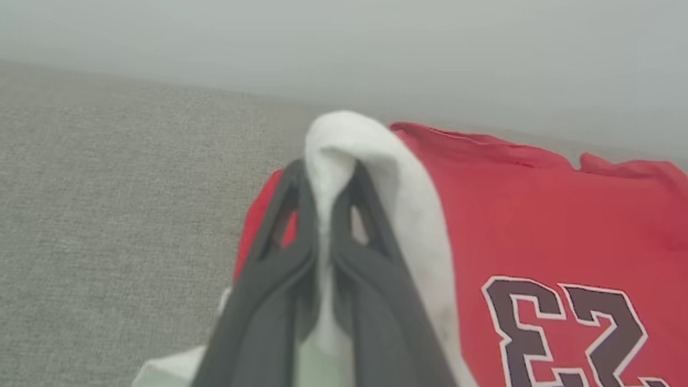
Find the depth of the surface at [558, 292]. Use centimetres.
The surface at [558, 292] sits about 32.8 cm away.
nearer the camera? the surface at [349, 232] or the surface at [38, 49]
The surface at [349, 232] is nearer the lens.
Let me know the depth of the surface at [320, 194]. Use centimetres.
Close to 8.6 cm.
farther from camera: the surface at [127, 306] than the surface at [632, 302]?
No.
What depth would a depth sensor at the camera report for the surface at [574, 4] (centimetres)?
That's 61.3 cm.
